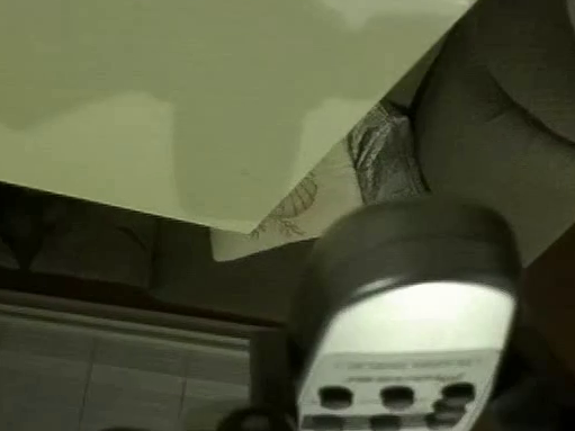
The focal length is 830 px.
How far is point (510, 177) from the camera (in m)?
1.51
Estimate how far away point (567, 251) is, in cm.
251.2
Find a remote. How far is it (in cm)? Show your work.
Location: (410, 351)
Opposite edges: (293, 310), (496, 378)
Apparent span = √((496 - 293)² + (378 - 310)²) = 214 px
True span ≈ 3.9 cm
Distance from the camera = focal length · true span / apparent span = 830 · 3.9 / 214 = 15.1 cm
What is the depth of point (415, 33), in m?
0.26
